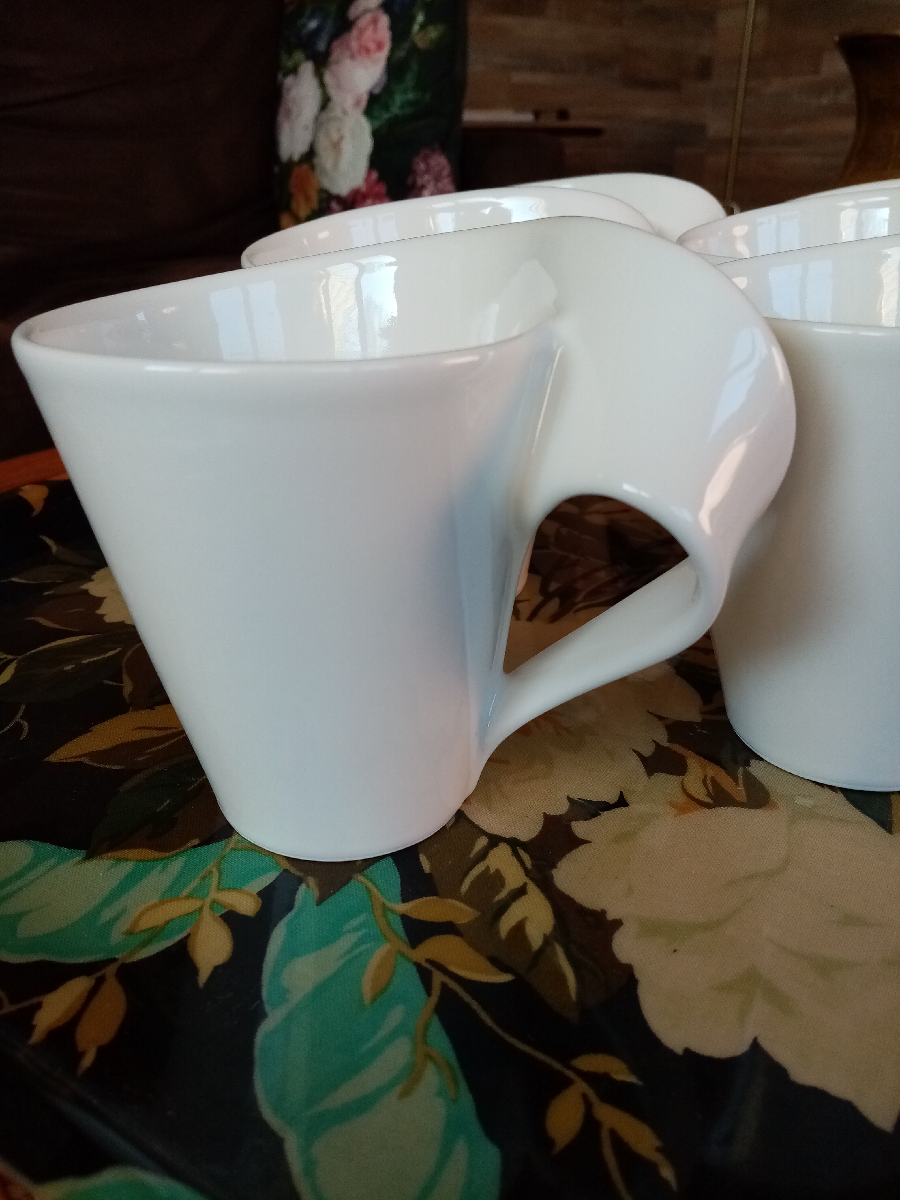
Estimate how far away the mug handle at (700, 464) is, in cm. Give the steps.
Edge pixels: (574, 223), (502, 737)
Physical span ≈ 9.3 cm
Span in pixels = sqrt((574 - 502)^2 + (737 - 223)^2) = 519 px
Focal length ≈ 900 px
Depth = focal length * physical span / span in pixels = 900 * 9.3 / 519 = 16.1 cm
